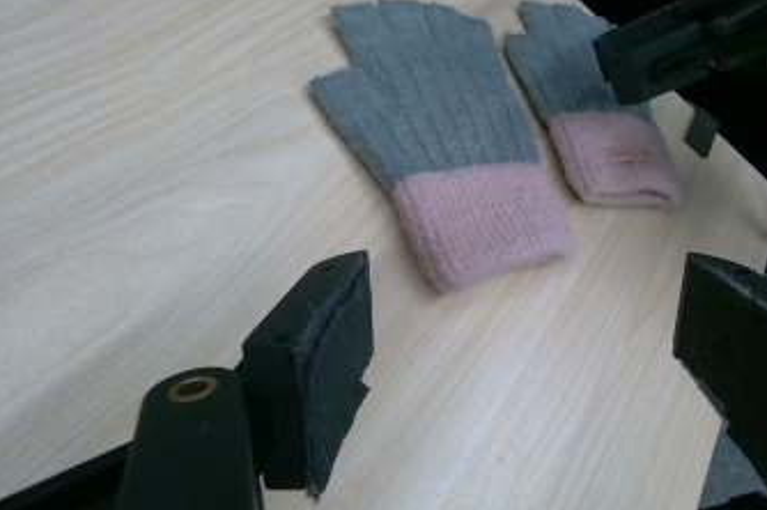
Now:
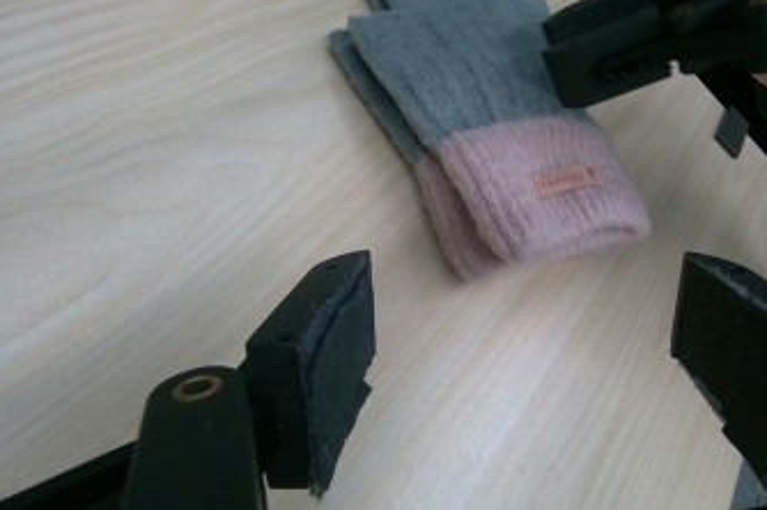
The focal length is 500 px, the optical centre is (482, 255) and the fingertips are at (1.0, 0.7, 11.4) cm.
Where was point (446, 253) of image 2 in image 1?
[423, 269]
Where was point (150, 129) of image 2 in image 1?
[158, 182]
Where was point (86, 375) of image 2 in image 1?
[117, 395]
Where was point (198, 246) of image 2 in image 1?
[205, 280]
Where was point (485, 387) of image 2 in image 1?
[465, 386]
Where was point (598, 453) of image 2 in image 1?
[572, 441]
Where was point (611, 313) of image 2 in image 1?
[584, 312]
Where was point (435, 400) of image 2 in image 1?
[419, 400]
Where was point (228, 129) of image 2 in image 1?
[225, 176]
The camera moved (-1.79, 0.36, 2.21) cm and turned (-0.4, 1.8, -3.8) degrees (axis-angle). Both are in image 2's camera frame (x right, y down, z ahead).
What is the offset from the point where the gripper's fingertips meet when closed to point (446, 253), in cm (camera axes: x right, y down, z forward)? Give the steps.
Same point in image 1: (423, 269)
Lens distortion: small
With the camera's turn undone = (423, 269) rotated by (0.4, -1.8, 3.8) degrees = (406, 261)
Disparity in x = 406 - 446 = -40 px
Pixels from centre = 406 - 482 = -76 px
Depth = (focal length * move right - pixels from centre * move ahead) / disparity = (500 * (-1.79) - (-76) * 2.21) / (-40) = (-895 - (-167.96)) / (-40) = -727.04 / (-40) = 18.2 cm
Right of the camera = (x - centre x) * depth / focal length = (446 - 482) * 18.2 / 500 = -1.3 cm
Down from the camera = (y - centre y) * depth / focal length = (253 - 255) * 18.2 / 500 = -0.1 cm
Offset = (right, down, depth) - fingertips = (-1.3, -0.1, 18.2) - (1.0, 0.7, 11.4) = (-2.3, -0.8, 6.8) cm
If I closed now, would that point be between the fingertips? no
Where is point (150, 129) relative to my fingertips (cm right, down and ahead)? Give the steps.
Same point in image 1: (158, 182)
Lens distortion: small
With the camera's turn undone = (158, 182) rotated by (0.4, -1.8, 3.8) degrees = (141, 155)
Disparity in y = 155 - 129 = 26 px
Pixels from centre = 155 - 255 = -100 px
Depth = (focal length * move down - pixels from centre * move ahead) / disparity = (500 * 0.36 - (-100) * 2.21) / 26 = (180 - (-221)) / 26 = 401 / 26 = 15.4 cm
Right of the camera = (x - centre x) * depth / focal length = (150 - 482) * 15.4 / 500 = -10.2 cm
Down from the camera = (y - centre y) * depth / focal length = (129 - 255) * 15.4 / 500 = -3.9 cm
Offset = (right, down, depth) - fingertips = (-10.2, -3.9, 15.4) - (1.0, 0.7, 11.4) = (-11.2, -4.6, 4.0) cm
If I closed now, would that point be between the fingertips? no
